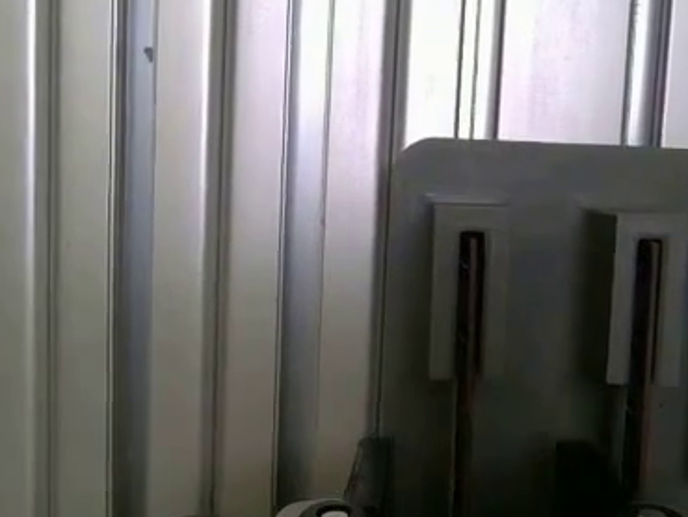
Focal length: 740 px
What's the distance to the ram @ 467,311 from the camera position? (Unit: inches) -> 5.7 inches
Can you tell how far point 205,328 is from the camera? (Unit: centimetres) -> 18.0 centimetres
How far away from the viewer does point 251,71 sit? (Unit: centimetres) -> 17.3 centimetres
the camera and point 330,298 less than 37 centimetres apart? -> yes
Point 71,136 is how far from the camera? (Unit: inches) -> 7.0 inches
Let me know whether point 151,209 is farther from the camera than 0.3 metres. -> no
